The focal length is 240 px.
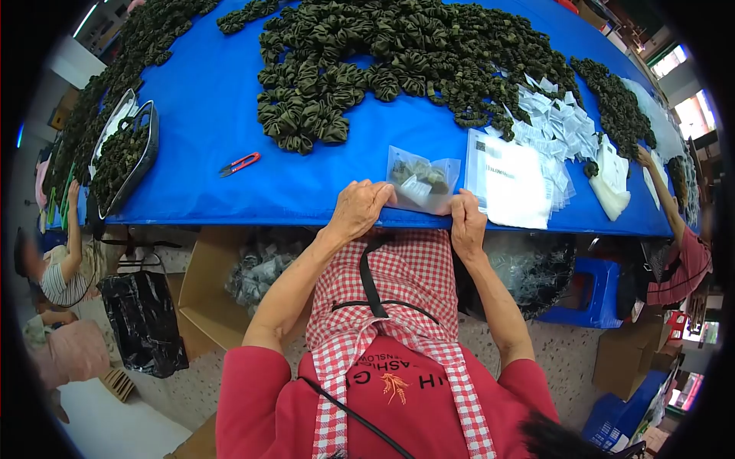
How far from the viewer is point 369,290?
1.599ft

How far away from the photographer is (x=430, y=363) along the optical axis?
25.2 centimetres

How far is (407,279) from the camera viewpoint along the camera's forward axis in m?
0.567

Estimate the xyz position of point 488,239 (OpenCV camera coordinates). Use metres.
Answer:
(0.499, 0.016, 0.912)

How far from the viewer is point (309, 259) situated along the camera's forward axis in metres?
0.359

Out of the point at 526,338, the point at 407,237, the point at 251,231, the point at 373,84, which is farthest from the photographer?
the point at 251,231

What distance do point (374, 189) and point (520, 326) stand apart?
359mm

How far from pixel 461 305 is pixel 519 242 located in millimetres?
445

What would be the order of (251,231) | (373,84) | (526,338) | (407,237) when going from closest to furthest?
(526,338) → (373,84) → (407,237) → (251,231)

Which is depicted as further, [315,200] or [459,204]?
[315,200]

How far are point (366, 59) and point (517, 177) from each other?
0.467m

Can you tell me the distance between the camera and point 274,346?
1.049 feet

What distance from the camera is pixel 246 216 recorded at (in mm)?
417

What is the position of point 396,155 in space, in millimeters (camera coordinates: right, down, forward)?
(44, -133, 376)

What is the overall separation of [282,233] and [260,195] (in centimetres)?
56.0

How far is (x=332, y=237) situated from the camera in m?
0.360

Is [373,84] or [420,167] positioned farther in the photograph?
[373,84]

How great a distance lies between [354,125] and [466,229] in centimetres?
29.2

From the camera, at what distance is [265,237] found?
965mm

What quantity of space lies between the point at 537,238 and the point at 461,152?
0.733 metres

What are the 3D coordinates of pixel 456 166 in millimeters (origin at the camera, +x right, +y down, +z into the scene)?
(147, -117, 374)

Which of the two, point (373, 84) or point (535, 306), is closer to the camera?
point (373, 84)

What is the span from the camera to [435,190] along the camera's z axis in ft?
1.261
